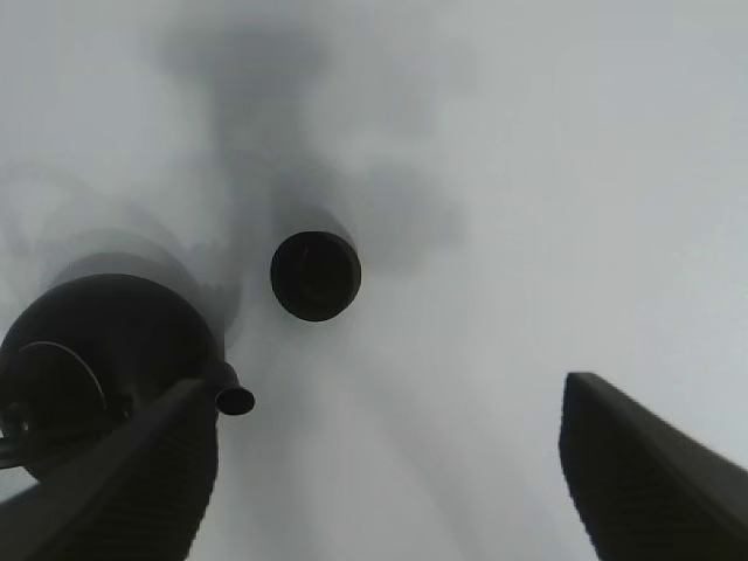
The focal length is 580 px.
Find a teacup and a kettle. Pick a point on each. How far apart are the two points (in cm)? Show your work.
Teacup: at (314, 274), depth: about 32.4 cm
Kettle: at (106, 362), depth: about 27.6 cm
Difference in the image plane: about 10.1 cm
Depth difference = 32.4 - 27.6 = 4.8 cm
Distance = sqrt(difference in the image plane^2 + depth difference^2) = sqrt(10.1^2 + 4.8^2) = 11.2 cm
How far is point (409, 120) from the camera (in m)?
0.321
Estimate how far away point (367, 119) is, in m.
0.327
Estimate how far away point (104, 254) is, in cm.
36.8
